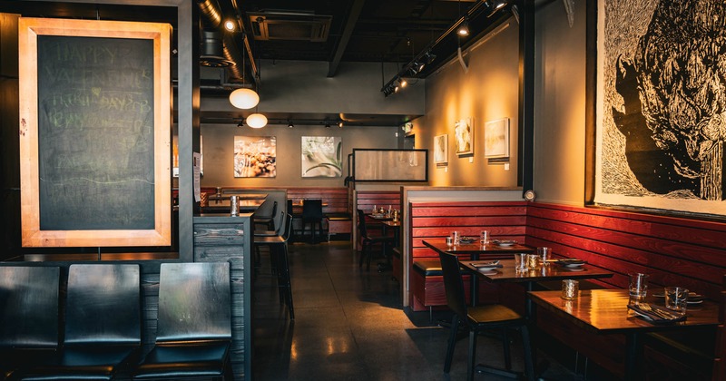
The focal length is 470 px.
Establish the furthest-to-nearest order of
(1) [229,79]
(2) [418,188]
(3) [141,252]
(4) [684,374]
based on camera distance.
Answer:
(1) [229,79] > (2) [418,188] > (3) [141,252] > (4) [684,374]

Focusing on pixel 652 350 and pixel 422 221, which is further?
pixel 422 221

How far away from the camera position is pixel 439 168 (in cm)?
878

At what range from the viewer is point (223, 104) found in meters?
9.36

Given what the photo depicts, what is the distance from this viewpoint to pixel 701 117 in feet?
10.4

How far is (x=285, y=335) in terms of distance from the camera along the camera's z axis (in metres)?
4.17

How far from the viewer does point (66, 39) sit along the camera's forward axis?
2.73 meters

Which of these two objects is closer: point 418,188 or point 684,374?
point 684,374

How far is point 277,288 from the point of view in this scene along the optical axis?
5.89m

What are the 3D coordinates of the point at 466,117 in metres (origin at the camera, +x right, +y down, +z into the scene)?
(1.67, -1.18, 7.49)

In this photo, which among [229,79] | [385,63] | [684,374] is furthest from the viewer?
[385,63]

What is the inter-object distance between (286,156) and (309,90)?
9.89 feet

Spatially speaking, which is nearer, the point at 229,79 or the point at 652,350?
the point at 652,350

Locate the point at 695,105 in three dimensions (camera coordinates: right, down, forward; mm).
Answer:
(2290, -584, 3205)

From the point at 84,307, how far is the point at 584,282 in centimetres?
385

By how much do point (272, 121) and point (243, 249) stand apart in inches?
359

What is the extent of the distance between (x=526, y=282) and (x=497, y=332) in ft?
3.40

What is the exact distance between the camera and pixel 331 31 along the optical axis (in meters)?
7.44

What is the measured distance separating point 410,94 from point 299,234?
4.13m

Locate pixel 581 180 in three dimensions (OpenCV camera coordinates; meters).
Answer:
(2.14, -0.09, 4.57)

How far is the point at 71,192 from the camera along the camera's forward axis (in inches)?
109

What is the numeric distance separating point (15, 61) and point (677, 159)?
455cm

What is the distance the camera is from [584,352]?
3537 millimetres
